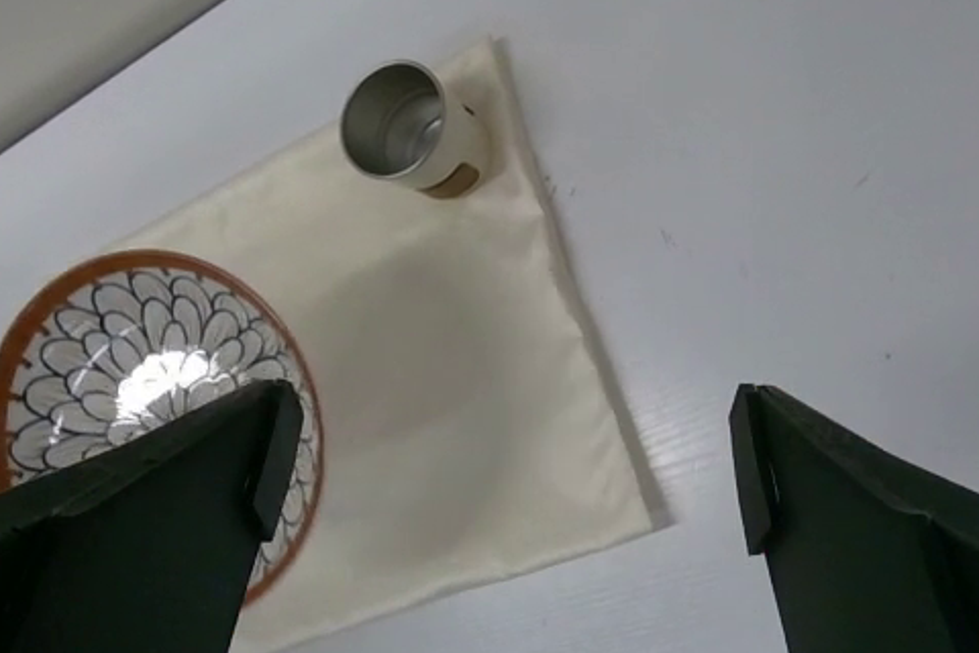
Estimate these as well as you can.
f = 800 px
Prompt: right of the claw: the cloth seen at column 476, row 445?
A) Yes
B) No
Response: B

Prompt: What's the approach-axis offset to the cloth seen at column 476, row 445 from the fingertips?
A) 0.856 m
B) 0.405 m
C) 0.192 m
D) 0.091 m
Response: C

